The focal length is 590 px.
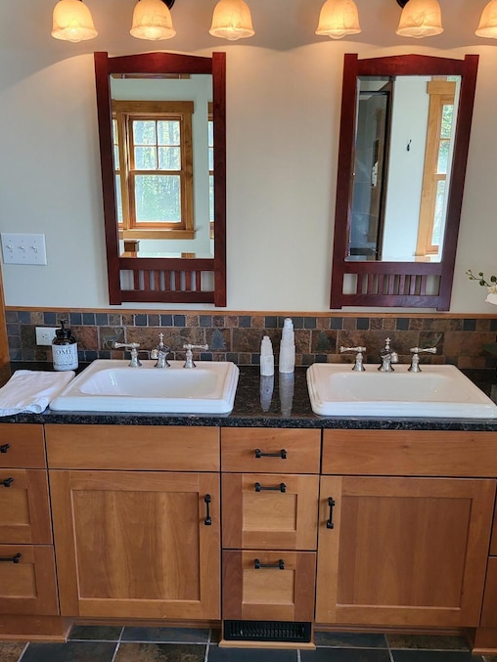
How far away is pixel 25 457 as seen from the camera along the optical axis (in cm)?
182

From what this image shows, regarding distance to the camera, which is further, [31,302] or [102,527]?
[31,302]

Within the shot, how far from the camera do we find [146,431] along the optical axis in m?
1.78

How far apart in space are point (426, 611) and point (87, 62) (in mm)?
2169

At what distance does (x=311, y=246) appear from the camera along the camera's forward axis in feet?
7.18

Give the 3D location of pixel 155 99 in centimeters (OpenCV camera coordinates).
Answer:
(-32, -80, 208)

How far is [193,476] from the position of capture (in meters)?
1.81

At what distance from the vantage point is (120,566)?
74.6 inches

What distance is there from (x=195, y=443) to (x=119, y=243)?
0.83 meters

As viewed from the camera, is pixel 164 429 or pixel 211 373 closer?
pixel 164 429

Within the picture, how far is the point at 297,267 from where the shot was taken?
86.9 inches

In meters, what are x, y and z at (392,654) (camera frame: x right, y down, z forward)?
(0.48, 1.08, 1.93)

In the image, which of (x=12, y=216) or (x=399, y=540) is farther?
(x=12, y=216)

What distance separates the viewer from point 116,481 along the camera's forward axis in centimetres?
183

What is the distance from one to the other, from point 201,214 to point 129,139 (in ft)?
1.16

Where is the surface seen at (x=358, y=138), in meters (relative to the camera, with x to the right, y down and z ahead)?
(0.38, -0.67, 2.08)

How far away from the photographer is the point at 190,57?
80.4 inches

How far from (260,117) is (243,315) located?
27.6 inches

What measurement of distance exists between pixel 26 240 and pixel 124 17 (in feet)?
2.77

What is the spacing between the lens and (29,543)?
1.89 meters

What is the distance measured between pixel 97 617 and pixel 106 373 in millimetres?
840
